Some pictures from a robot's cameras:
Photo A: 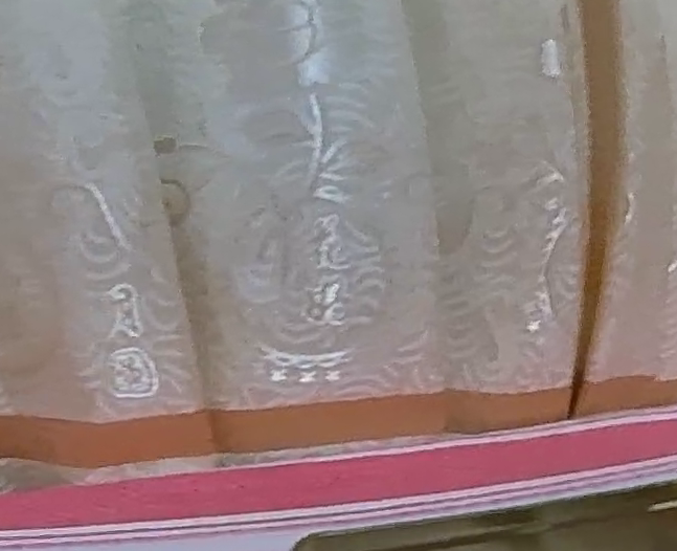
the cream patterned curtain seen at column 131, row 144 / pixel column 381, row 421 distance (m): 0.23
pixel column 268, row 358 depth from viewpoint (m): 0.38
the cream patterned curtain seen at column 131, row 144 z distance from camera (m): 0.32
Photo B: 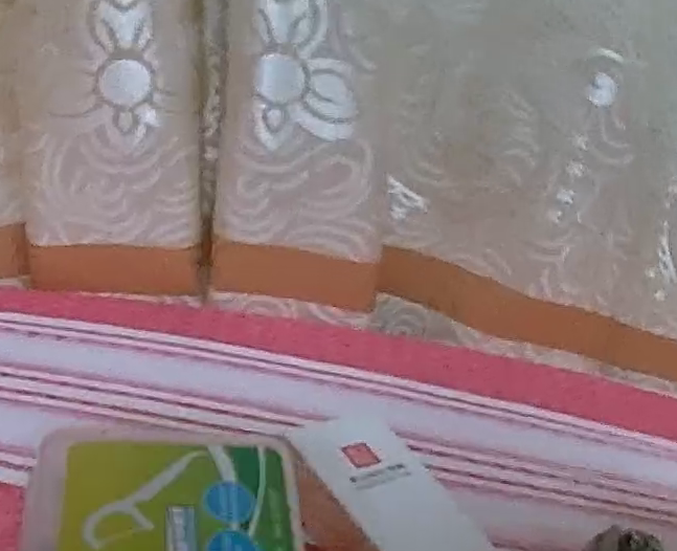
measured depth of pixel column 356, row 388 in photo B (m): 0.30
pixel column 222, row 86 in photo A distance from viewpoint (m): 0.35
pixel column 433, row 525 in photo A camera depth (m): 0.23
